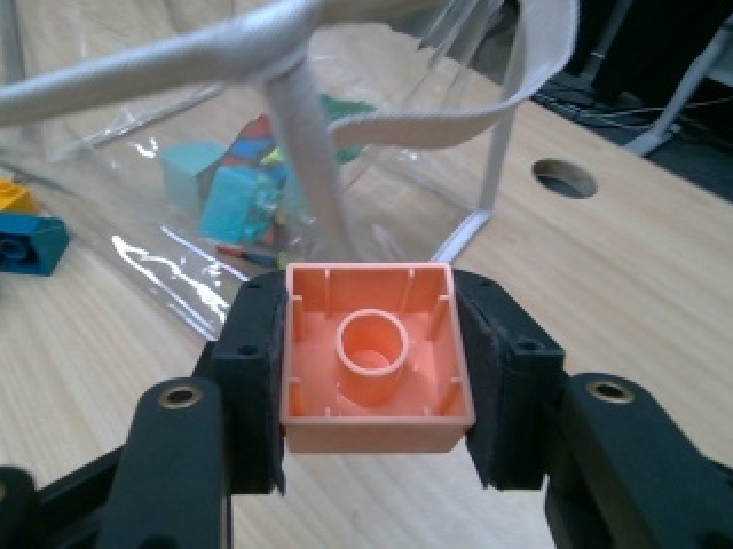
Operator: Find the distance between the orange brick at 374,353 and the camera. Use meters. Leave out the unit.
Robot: 0.10
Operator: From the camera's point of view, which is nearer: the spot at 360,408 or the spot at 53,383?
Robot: spot at 360,408
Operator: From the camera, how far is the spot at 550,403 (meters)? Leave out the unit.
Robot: 0.07
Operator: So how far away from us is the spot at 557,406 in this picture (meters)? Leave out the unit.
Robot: 0.07
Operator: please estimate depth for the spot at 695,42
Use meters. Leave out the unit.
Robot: 1.70
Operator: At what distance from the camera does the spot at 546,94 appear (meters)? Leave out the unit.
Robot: 1.87
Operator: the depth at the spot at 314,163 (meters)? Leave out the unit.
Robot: 0.12
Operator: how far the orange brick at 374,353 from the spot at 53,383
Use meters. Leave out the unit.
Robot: 0.19
